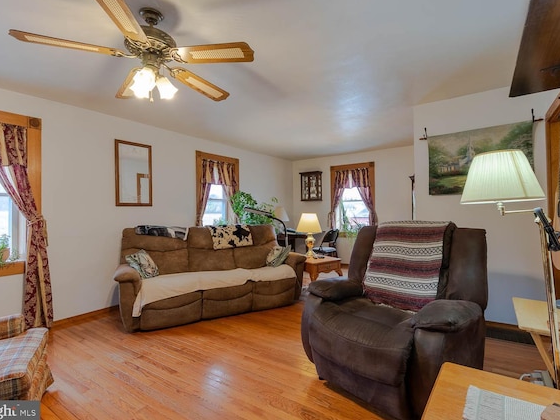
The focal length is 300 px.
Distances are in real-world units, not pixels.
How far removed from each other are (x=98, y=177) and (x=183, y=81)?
2233mm

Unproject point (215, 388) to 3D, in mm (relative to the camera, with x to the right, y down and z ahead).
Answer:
(-424, 1184, 2027)

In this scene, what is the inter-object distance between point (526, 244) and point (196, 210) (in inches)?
167

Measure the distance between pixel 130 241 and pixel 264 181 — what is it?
10.1ft

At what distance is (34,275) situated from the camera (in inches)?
123

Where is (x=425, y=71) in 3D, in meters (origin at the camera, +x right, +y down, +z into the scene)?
(1.25, -1.19, 2.55)

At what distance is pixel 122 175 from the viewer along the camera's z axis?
392 cm

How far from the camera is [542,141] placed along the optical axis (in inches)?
108

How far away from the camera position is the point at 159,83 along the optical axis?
76.2 inches

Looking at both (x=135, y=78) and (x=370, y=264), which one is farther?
(x=370, y=264)

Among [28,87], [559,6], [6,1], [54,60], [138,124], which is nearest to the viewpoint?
[559,6]

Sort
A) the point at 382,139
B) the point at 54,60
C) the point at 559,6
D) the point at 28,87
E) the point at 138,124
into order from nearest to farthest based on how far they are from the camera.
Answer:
the point at 559,6
the point at 54,60
the point at 28,87
the point at 138,124
the point at 382,139

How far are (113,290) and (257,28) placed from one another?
3.41m

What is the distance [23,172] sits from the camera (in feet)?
10.2

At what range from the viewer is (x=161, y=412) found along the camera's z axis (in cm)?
179

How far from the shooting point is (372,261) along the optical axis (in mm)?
2359

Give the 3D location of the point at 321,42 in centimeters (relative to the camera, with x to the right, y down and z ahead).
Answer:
(30, -118, 212)

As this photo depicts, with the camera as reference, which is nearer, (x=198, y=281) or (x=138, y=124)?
(x=198, y=281)

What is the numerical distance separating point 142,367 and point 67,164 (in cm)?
241

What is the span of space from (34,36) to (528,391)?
2583mm

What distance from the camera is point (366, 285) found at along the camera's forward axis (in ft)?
7.55

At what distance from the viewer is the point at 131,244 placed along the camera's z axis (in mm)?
3735

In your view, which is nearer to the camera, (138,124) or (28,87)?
(28,87)
